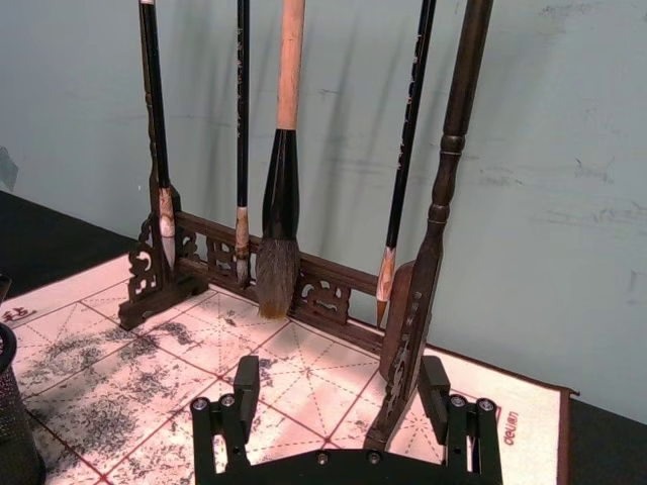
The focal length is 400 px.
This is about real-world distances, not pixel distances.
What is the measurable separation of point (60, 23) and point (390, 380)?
1.888 feet

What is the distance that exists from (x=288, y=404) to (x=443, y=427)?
188 millimetres

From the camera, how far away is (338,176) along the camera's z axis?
37.7 centimetres

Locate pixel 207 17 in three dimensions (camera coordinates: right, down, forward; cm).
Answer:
(-11.3, -22.4, 39.3)

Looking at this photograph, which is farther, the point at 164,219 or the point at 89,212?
the point at 89,212

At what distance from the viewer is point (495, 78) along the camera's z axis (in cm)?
29.3

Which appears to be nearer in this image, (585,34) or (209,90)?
(585,34)

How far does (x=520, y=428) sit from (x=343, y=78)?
0.312 meters

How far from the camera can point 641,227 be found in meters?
0.279

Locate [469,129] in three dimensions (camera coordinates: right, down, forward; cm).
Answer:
(11.7, -8.9, 31.2)

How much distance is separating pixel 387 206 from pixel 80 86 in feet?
1.445

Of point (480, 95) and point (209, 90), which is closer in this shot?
point (480, 95)

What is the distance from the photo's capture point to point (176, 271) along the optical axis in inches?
14.56

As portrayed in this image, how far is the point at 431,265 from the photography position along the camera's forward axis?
9.40 inches

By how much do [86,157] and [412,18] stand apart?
1.552ft

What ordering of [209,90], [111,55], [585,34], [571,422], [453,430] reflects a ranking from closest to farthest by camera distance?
[453,430], [585,34], [571,422], [209,90], [111,55]

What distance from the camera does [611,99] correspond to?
0.871 feet

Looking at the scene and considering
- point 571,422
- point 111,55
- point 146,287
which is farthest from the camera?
point 111,55

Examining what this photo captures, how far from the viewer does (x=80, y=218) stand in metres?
0.602

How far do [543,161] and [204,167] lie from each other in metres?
0.340

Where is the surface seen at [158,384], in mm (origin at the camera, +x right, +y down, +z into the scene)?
(-127, 110, 308)

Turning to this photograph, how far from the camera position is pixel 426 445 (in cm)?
27.2

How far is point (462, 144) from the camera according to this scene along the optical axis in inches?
8.41
